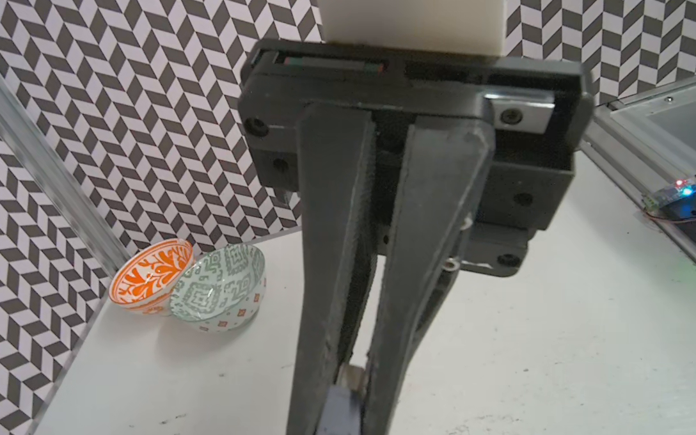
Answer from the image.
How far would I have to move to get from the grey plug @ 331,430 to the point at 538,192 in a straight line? 3.3 inches or so.
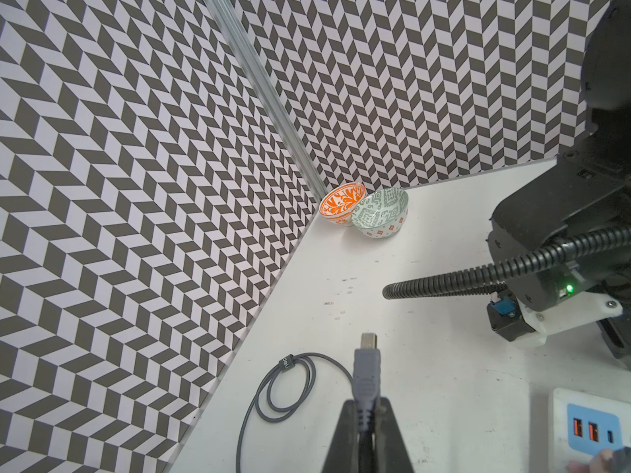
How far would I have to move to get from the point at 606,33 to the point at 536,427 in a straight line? 11.2 inches or so.
